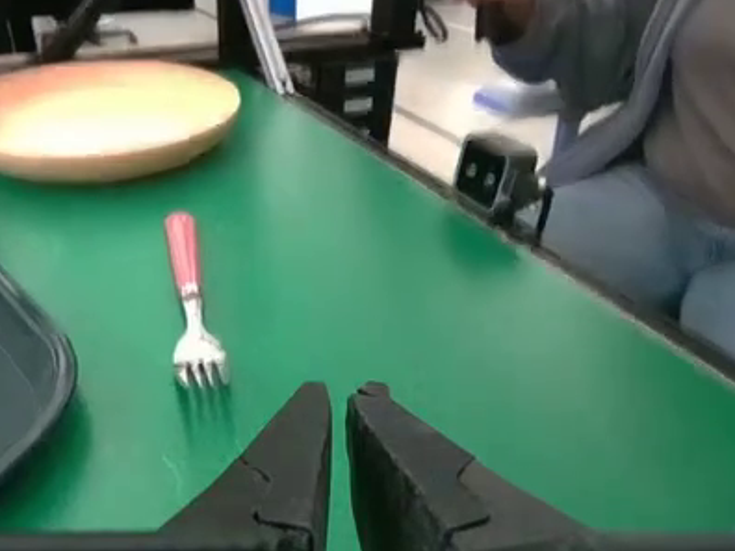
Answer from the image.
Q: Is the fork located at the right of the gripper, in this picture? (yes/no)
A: No
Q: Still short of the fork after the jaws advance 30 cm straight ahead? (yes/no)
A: No
